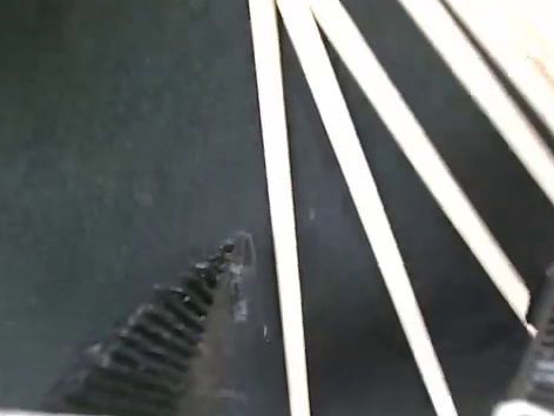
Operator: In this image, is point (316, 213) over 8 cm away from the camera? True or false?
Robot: true
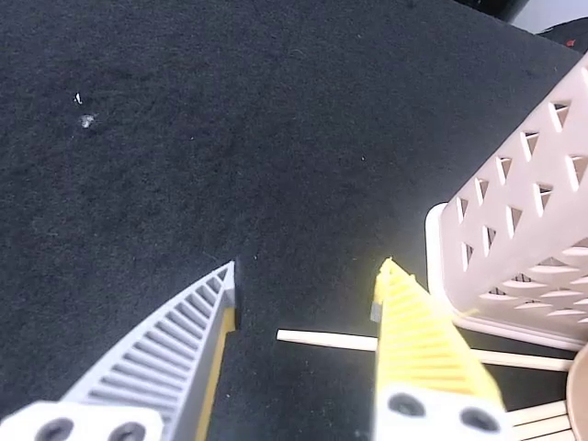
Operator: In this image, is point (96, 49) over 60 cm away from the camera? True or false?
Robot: false
